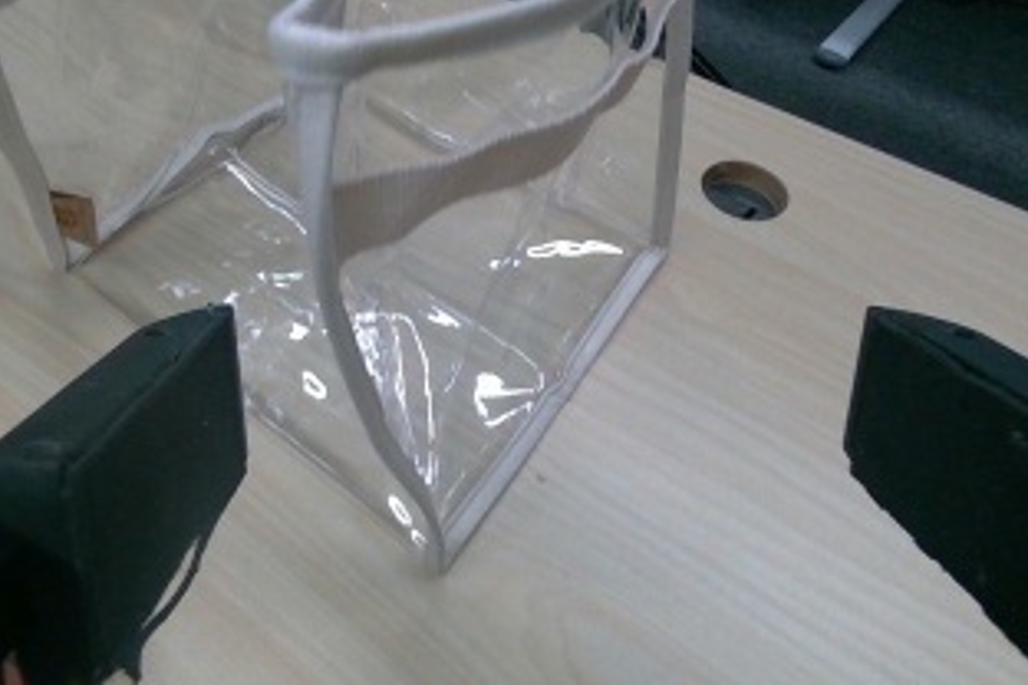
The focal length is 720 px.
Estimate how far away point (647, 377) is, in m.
0.331
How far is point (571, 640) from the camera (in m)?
0.261
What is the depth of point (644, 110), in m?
0.455
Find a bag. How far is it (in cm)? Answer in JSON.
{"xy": [331, 139], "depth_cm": 15.0}
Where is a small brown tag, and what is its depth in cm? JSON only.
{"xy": [74, 212], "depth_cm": 32.7}
